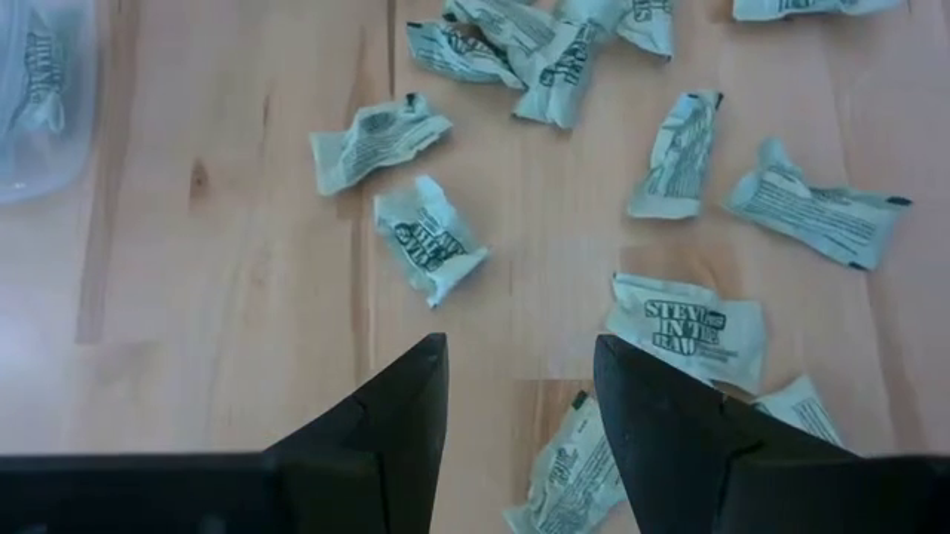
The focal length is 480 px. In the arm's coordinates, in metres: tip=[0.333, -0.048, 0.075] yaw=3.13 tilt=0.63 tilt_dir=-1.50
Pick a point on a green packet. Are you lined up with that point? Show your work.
Green packet: pixel (423, 230)
Where the gripper would land, going straight down: (519, 374)
Offset right in the picture ≈ -0.035 m
Offset up in the picture ≈ 0.053 m
Picture right, in the arm's axes = (cos(yaw), sin(yaw)) = (cos(3.13), sin(3.13)) = (-1.000, 0.012)
Picture up, in the arm's axes = (-sin(yaw), cos(yaw)) = (-0.012, -1.000)
Move = offset right * picture right + offset up * picture up = -0.035 * (-1.000, 0.012) + 0.053 * (-0.012, -1.000) = (0.034, -0.053) m
New position = tip + move = (0.333, -0.048) + (0.034, -0.053) = (0.367, -0.101) m
Distance to move = sqrt(0.034^2 + (-0.053)^2) = 0.063 m
Lined up (within 0.02 m)? 0.063 >= 0.02, so no
